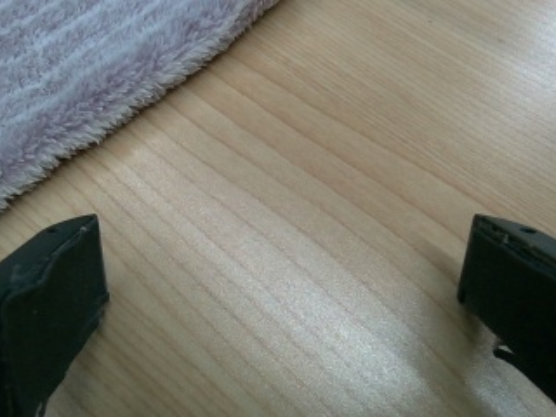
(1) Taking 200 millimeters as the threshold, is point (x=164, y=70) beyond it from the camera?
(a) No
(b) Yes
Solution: a
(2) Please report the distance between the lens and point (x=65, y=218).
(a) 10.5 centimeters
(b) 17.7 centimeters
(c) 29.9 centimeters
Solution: a
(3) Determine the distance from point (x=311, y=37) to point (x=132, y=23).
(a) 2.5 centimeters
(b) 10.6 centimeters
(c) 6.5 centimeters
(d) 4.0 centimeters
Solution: c
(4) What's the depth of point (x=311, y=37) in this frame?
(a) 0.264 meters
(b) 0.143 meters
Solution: b
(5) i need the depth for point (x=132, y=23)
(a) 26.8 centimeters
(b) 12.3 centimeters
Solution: b
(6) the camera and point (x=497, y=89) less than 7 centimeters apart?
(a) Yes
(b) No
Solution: b
